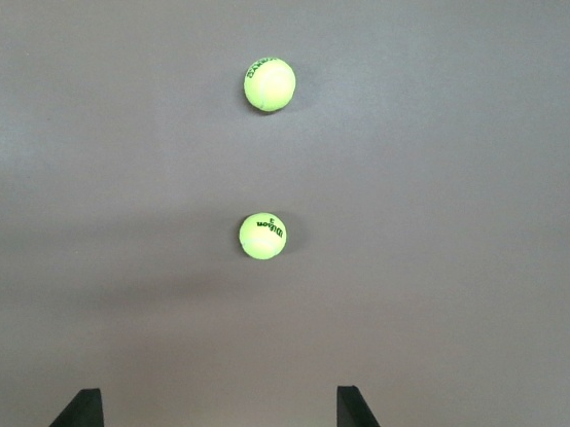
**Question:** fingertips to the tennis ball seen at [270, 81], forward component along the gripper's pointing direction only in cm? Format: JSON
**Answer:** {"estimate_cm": 37.1}

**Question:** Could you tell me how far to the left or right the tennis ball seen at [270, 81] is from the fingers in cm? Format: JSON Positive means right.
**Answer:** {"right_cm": 4.5}

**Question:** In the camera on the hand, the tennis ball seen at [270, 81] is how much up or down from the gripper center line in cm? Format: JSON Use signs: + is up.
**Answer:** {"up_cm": 23.1}

